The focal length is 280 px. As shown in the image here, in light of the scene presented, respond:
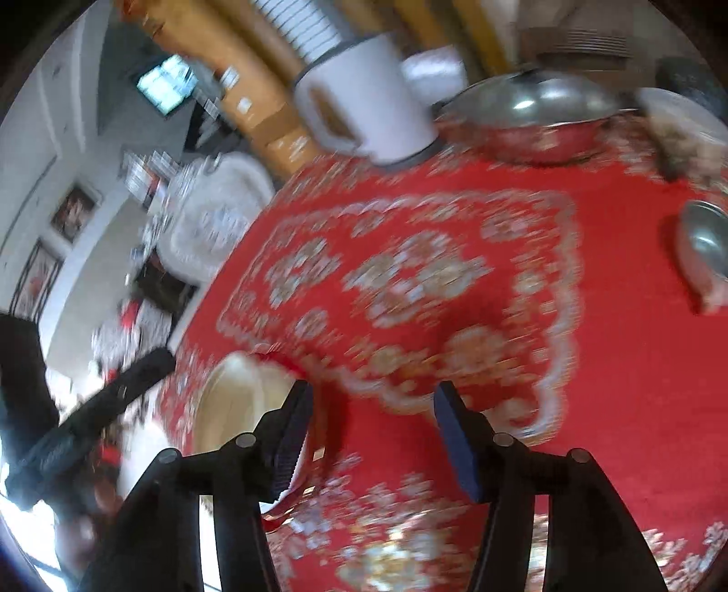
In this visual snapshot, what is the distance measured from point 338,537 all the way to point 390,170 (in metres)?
0.52

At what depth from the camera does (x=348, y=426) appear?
9.56 inches

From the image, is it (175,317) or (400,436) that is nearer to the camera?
(400,436)

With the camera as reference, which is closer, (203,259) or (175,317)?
(203,259)

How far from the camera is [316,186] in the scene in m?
0.59

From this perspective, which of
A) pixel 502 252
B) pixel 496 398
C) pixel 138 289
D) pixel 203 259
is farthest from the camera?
pixel 138 289

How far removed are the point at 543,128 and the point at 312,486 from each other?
1.437 ft

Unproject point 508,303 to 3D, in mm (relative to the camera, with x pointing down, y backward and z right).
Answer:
(-9, -225, 121)

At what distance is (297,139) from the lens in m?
1.05

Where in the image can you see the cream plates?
(227, 401)

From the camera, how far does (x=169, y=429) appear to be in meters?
0.41

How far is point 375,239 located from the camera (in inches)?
14.41

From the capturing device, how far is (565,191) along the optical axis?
24.6cm

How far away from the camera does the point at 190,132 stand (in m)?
2.98

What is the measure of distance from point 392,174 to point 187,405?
21.80 inches

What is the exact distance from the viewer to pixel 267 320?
0.40m

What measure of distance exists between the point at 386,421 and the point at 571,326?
175 millimetres

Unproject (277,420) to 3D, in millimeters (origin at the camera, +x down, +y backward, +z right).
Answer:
(38, -92, -33)
